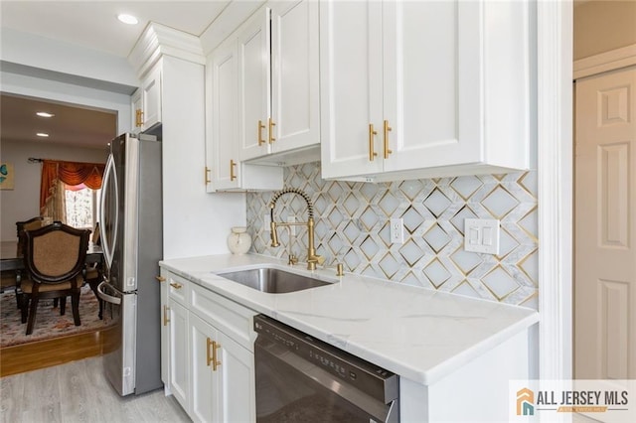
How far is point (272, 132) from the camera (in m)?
1.806
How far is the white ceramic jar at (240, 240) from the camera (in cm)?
256.4
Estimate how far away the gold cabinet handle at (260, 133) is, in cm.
188.0
